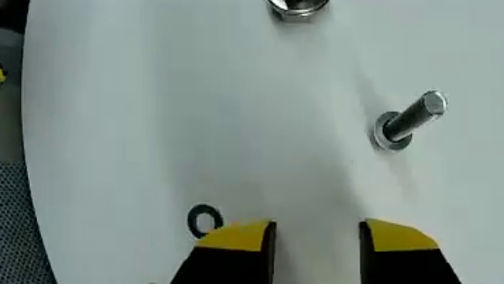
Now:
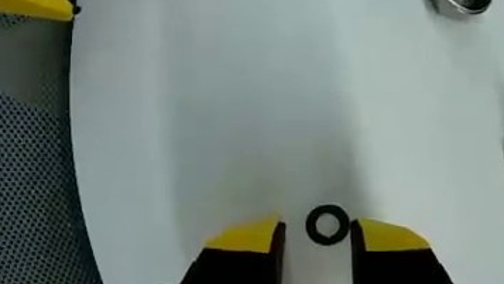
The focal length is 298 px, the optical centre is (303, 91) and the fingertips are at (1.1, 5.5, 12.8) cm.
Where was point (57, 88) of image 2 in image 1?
[16, 140]
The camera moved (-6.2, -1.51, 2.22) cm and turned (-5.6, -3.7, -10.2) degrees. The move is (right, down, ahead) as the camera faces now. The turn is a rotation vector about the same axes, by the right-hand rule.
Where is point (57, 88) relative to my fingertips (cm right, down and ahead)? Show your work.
Same point in image 1: (16, 140)
Lens distortion: significant, but it mostly cancels in the depth
With the camera's turn undone = (16, 140) rotated by (5.6, 3.7, 10.2) degrees = (50, 62)
Shift in y = 62 - 88 = -26 px
Pixels from centre = 62 - 91 = -29 px
Depth = (focal length * move down - pixels from centre * move ahead) / shift = (298 * (-1.51) - (-29) * 2.22) / (-26) = (-449.98 - (-64.38)) / (-26) = -385.6 / (-26) = 14.8 cm
Right of the camera ~ -16.4 cm
Down from the camera ~ -0.2 cm
Offset = (right, down, depth) - fingertips = (-16.4, -0.2, 14.8) - (1.1, 5.5, 12.8) = (-17.5, -5.7, 2.0) cm
Is that point where the fingertips would close? no
